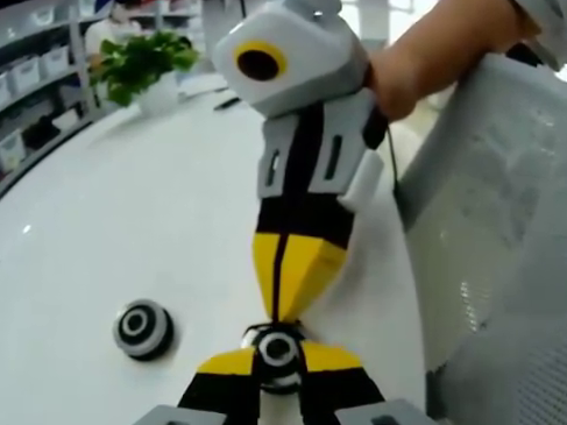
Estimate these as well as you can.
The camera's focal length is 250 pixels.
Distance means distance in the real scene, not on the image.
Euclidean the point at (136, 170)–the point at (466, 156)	0.44 metres.
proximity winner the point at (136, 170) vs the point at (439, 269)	The point at (439, 269).
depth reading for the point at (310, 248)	0.12 metres.
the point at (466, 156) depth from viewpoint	0.18 metres.
